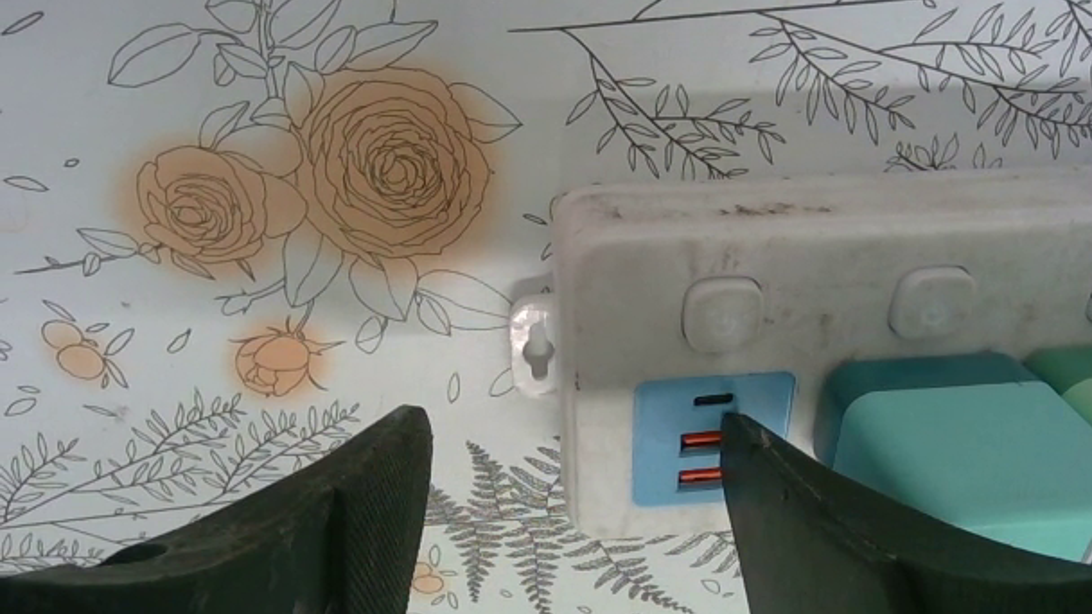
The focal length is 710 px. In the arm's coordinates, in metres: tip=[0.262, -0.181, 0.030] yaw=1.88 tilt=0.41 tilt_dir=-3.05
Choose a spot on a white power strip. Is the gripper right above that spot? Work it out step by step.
White power strip: pixel (1015, 263)
Going straight down, the gripper lands at: (573, 423)
Gap right in the picture: about 0.087 m
Gap up in the picture: about 0.034 m
Picture right, in the arm's axes = (cos(yaw), sin(yaw)) = (cos(1.88), sin(1.88)) = (-0.304, 0.953)
Picture up, in the arm's axes = (-sin(yaw), cos(yaw)) = (-0.953, -0.304)
Move = gap right * picture right + gap up * picture up = 0.087 * (-0.304, 0.953) + 0.034 * (-0.953, -0.304) = (-0.059, 0.073) m
Target = tip + move = (0.262, -0.181) + (-0.059, 0.073) = (0.203, -0.108) m
Length of the move = sqrt((-0.059)^2 + 0.073^2) = 0.094 m
Lined up (within 0.02 m)? 0.094 >= 0.02, so no
